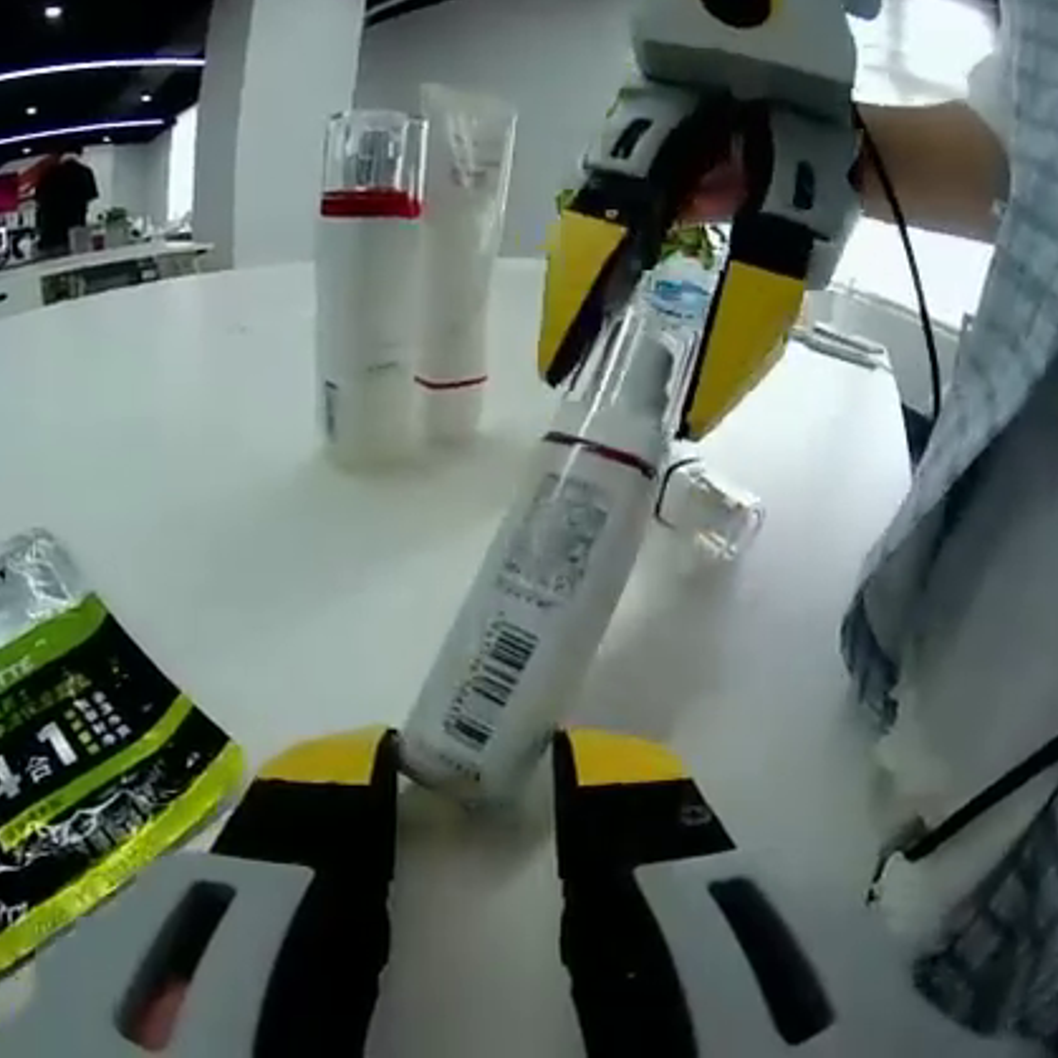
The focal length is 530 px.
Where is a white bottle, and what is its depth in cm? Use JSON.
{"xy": [526, 635], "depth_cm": 10.8}
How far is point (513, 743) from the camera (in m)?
0.105
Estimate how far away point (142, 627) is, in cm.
14.9
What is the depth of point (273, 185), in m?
2.153
